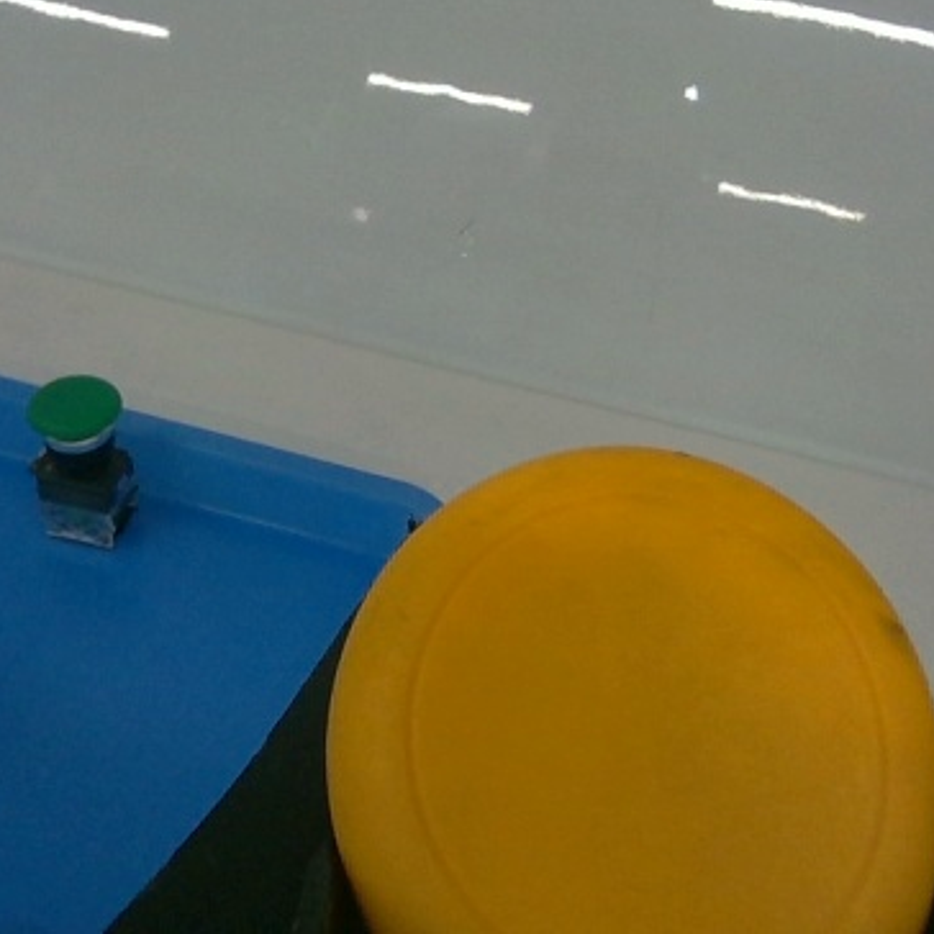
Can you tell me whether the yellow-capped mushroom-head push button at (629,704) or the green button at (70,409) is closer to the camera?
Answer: the yellow-capped mushroom-head push button
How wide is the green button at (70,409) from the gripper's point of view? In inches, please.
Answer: 1.5 inches
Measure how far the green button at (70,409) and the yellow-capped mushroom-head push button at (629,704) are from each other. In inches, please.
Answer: 16.0 inches
